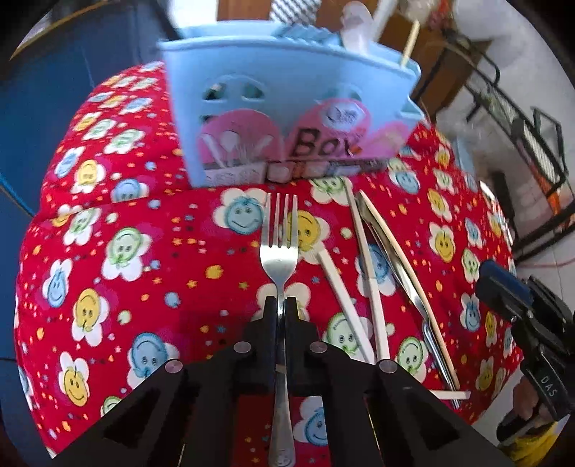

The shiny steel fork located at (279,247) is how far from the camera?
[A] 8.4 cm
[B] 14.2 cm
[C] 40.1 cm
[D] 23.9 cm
B

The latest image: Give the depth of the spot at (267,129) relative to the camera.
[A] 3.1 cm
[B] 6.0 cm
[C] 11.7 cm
C

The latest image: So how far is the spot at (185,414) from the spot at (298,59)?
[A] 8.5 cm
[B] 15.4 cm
B

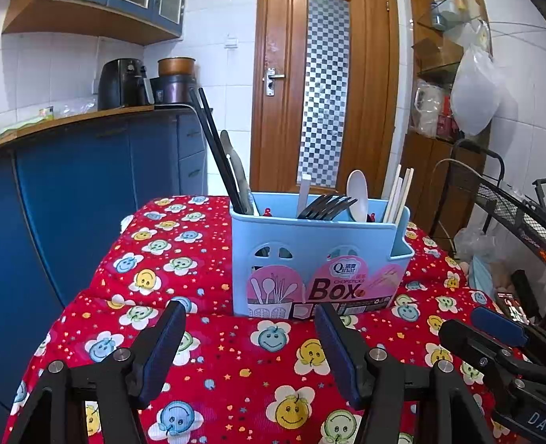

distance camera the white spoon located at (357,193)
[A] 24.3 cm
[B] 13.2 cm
A

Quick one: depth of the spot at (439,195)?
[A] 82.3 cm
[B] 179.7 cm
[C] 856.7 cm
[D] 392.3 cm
A

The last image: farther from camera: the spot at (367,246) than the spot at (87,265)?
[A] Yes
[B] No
B

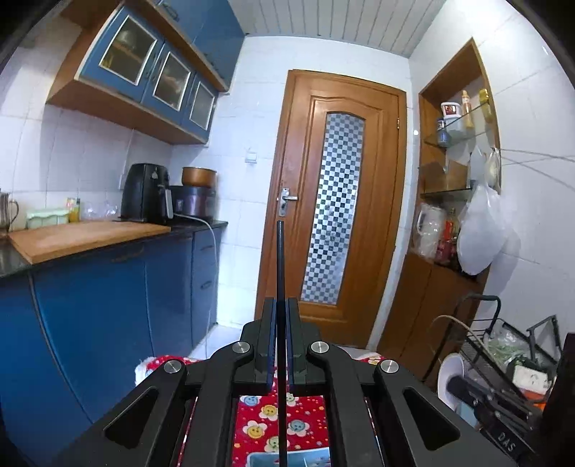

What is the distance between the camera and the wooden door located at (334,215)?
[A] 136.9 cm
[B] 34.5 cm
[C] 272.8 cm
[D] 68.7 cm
A

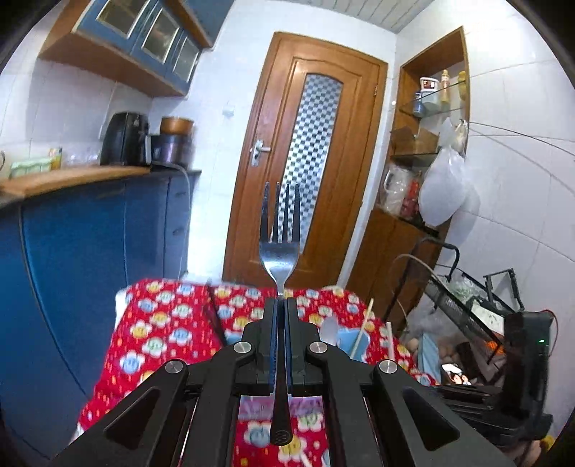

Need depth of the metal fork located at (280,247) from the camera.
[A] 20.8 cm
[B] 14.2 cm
B

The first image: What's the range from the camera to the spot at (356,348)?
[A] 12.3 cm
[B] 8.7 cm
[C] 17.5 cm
A

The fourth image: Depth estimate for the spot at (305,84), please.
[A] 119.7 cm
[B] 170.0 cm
A

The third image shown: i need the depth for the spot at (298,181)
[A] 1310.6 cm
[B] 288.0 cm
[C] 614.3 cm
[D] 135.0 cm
D

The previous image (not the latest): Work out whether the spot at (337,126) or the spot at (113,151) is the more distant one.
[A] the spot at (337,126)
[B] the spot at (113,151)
A

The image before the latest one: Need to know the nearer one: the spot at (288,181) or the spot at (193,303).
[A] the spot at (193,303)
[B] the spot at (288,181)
A

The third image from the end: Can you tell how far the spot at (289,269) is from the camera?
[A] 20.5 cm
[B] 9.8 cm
A

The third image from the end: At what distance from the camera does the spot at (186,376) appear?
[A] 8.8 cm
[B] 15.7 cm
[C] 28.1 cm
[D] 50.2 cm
B

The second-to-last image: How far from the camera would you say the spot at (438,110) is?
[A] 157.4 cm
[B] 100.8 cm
B

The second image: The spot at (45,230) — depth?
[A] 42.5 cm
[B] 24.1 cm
A

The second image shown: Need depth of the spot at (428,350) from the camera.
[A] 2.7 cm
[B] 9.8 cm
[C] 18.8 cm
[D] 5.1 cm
C

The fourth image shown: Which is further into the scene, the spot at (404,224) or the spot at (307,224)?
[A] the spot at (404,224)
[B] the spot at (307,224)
B

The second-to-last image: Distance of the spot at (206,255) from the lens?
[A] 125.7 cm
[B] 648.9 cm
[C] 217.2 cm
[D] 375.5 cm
A

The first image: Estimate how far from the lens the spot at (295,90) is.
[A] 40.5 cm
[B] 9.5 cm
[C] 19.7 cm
B

